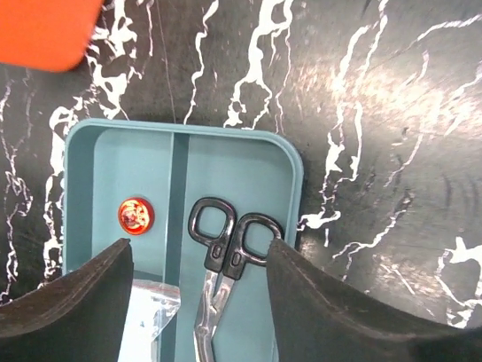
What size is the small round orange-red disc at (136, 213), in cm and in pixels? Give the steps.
Actual size ~ 2.7 cm
Edges: (136, 197), (136, 235)
Size in the image = 235 - 197 = 38 px
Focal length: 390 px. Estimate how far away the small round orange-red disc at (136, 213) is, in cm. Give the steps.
Depth = focal length * actual size / size in the image = 390 * 2.7 / 38 = 27.7 cm
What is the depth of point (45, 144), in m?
0.297
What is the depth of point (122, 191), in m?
0.276
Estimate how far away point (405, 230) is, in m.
0.217
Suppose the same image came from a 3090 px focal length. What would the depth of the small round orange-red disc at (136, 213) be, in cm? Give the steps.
Depth = focal length * actual size / size in the image = 3090 * 2.7 / 38 = 219.6 cm
